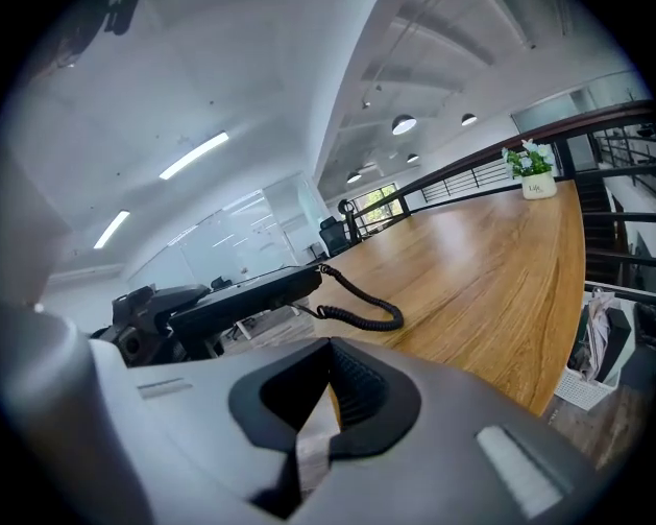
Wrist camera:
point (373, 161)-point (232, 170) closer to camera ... Point (232, 170)
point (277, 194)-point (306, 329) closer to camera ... Point (306, 329)
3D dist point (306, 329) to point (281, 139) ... 3.62 metres
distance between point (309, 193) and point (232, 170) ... 1.71 metres
